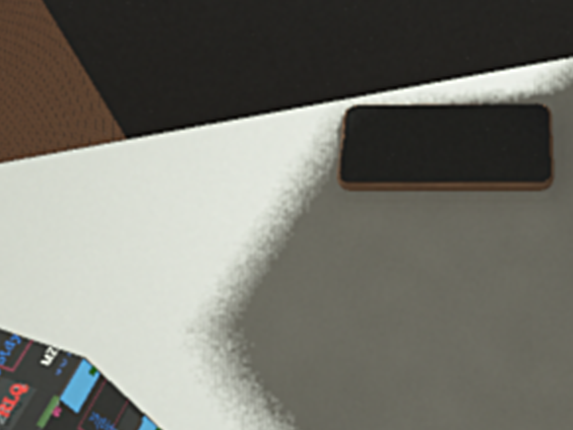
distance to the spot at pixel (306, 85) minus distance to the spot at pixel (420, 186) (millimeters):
449
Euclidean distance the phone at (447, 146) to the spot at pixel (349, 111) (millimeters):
75
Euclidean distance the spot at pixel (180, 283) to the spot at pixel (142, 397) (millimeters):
74
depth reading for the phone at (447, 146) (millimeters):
551
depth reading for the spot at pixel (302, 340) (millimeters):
509
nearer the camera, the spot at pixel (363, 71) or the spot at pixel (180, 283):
spot at pixel (180, 283)
